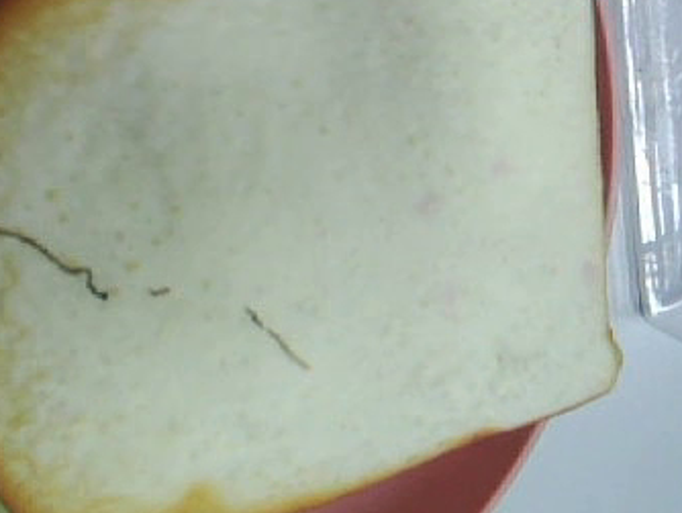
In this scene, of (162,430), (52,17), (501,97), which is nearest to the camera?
(52,17)

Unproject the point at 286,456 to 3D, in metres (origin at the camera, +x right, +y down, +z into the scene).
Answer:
(-0.010, 0.035, 0.186)

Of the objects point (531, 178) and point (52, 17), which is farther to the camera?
point (531, 178)

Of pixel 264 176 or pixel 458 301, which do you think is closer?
pixel 264 176

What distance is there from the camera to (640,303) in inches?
12.76

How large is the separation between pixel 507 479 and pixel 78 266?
0.136 metres

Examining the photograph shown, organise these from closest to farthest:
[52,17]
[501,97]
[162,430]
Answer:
[52,17] → [162,430] → [501,97]

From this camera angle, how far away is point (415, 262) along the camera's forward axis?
0.631 feet

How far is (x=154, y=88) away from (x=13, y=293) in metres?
0.038

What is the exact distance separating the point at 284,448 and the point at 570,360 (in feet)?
0.213

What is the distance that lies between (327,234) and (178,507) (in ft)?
0.171

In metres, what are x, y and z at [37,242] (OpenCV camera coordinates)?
(-0.046, -0.002, 0.156)

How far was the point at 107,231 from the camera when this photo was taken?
16.1 centimetres

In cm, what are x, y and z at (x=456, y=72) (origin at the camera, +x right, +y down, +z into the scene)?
(2.2, -3.5, 18.8)

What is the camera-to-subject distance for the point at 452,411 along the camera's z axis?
20.3 centimetres

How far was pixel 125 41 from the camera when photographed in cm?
15.6

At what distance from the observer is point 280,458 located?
0.186 meters

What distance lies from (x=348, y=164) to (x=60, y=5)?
0.058 m

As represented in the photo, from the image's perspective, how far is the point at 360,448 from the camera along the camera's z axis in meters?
0.194

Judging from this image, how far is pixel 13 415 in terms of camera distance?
0.159 m

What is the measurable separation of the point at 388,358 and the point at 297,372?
0.76 inches

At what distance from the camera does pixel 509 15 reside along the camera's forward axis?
19.1 cm

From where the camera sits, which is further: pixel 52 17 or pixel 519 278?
pixel 519 278
